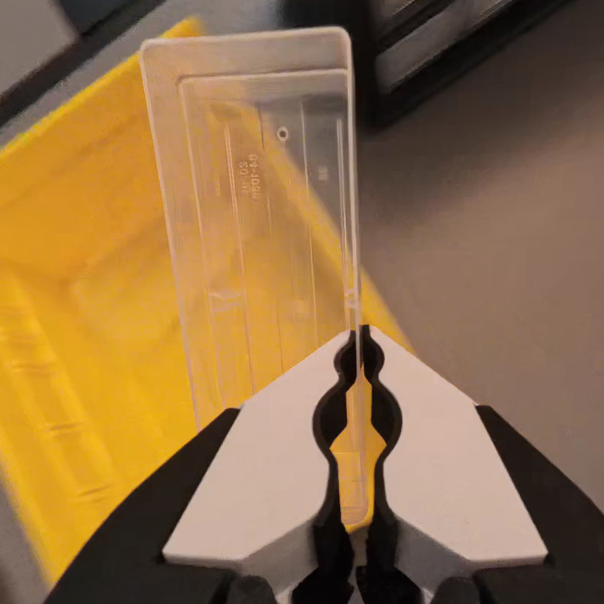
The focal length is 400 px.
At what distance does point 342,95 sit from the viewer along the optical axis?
0.154 metres

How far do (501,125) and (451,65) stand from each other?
54mm

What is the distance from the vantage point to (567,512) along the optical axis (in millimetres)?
59

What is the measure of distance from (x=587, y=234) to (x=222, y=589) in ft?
1.036

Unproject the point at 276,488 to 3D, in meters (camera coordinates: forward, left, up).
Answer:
(0.073, 0.004, -0.036)

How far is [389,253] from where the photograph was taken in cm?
30.8

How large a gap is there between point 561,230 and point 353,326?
0.226 metres

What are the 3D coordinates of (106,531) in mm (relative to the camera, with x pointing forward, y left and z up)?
(69, 33, -40)

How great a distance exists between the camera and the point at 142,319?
35.0 centimetres

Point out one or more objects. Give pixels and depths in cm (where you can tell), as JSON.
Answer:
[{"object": "clear plastic drawer", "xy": [257, 179]}, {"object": "yellow bin", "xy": [38, 283], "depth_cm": 34.2}]

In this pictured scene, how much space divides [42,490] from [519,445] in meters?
0.262

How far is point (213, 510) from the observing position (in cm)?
7.0

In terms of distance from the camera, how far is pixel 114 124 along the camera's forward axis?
292 mm

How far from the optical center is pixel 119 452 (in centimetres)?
29.2

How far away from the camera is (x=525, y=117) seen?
30.1 centimetres
